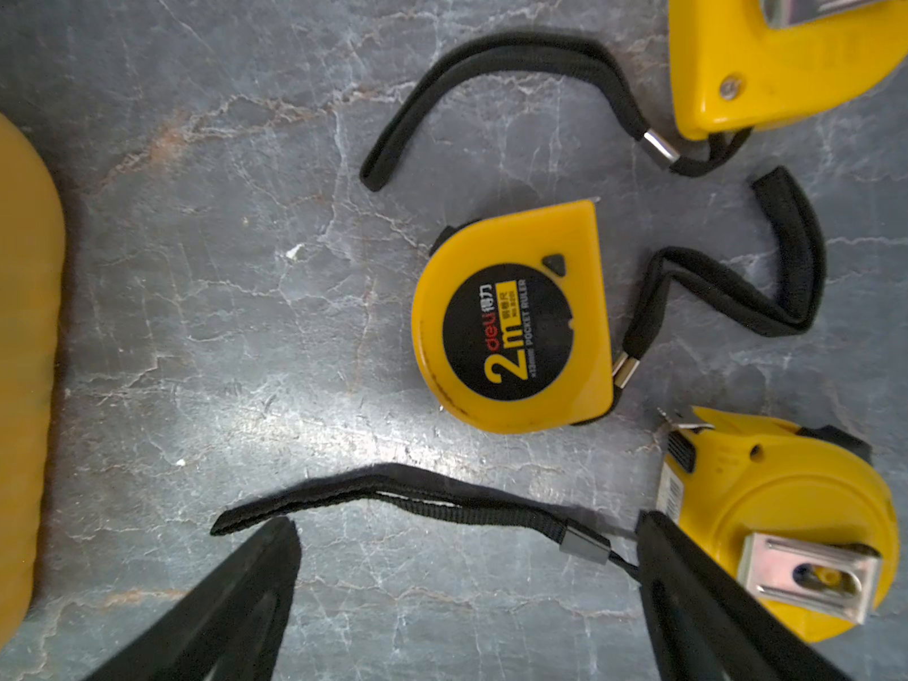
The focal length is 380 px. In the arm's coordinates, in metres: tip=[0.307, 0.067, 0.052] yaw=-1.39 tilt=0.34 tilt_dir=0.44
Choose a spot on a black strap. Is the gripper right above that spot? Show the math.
Black strap: at (518, 50)
Where the gripper would land: (477, 460)
Error right in the picture ≈ 0.012 m
Error up in the picture ≈ 0.125 m
Picture right, in the arm's axes = (cos(yaw), sin(yaw)) = (cos(-1.39), sin(-1.39)) = (0.180, -0.984)
Picture up, in the arm's axes = (-sin(yaw), cos(yaw)) = (0.984, 0.180)
Move = error right × picture right + error up × picture up = 0.012 × (0.180, -0.984) + 0.125 × (0.984, 0.180) = (0.125, 0.011) m
Target = tip + move = (0.307, 0.067) + (0.125, 0.011) = (0.432, 0.078) m
Distance to move = √(0.125² + 0.011²) = 0.125 m
Lined up (within 0.02 m)? 0.125 ≥ 0.02, so no
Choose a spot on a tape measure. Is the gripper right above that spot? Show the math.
Tape measure: at (775, 492)
Where the gripper would land: (477, 460)
Error right in the picture ≈ 0.083 m
Error up in the picture ≈ 0.009 m, after correcting for the viewing angle (in raw pixels, the point is below the landing spot)
Picture right, in the arm's axes = (cos(yaw), sin(yaw)) = (cos(-1.39), sin(-1.39)) = (0.180, -0.984)
Picture up, in the arm's axes = (-sin(yaw), cos(yaw)) = (0.984, 0.180)
Move = error right × picture right + error up × picture up = 0.083 × (0.180, -0.984) + 0.009 × (0.984, 0.180) = (0.024, -0.080) m
Target = tip + move = (0.307, 0.067) + (0.024, -0.080) = (0.331, -0.013) m
Distance to move = √(0.024² + (-0.080)²) = 0.084 m
Lined up (within 0.02 m)? 0.084 ≥ 0.02, so no
